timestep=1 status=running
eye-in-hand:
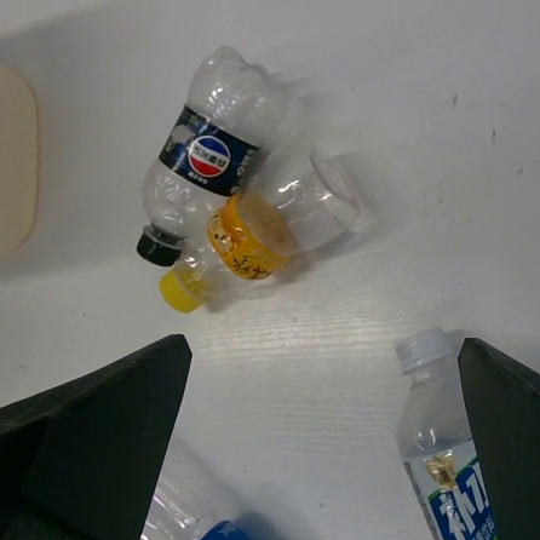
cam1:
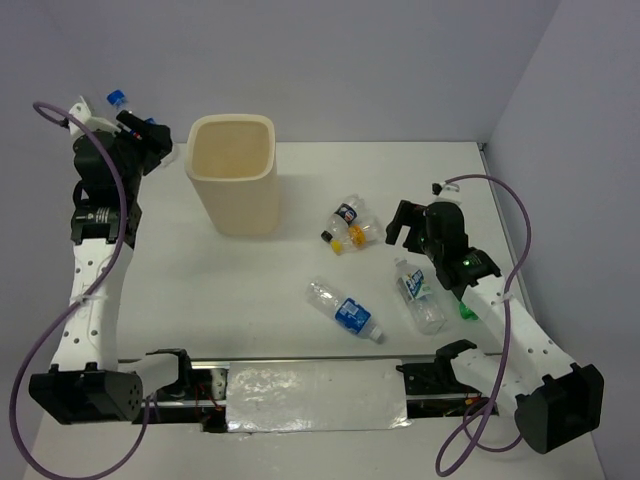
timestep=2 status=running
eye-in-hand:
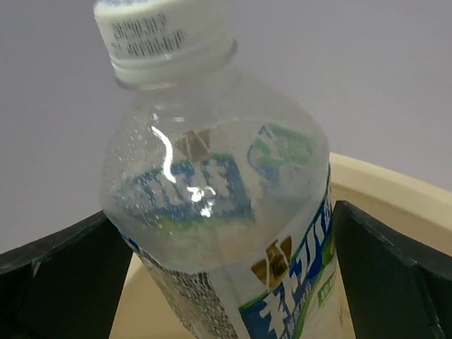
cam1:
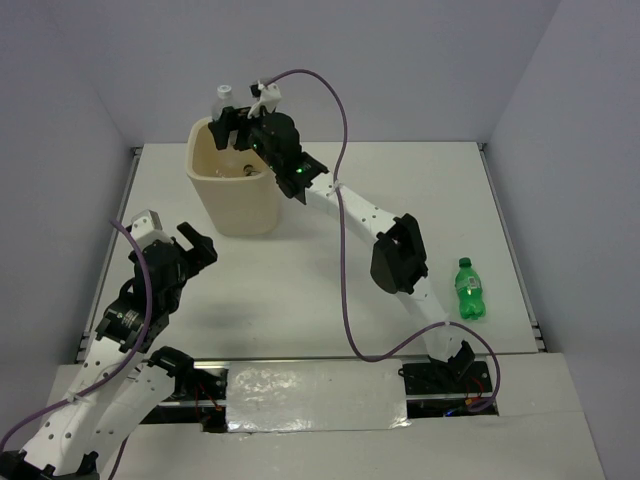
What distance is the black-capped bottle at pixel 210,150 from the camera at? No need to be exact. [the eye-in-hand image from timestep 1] 31 cm.
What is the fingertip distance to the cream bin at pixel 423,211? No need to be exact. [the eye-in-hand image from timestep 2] 9 cm.
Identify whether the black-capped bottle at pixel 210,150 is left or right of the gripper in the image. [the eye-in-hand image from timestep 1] Left.
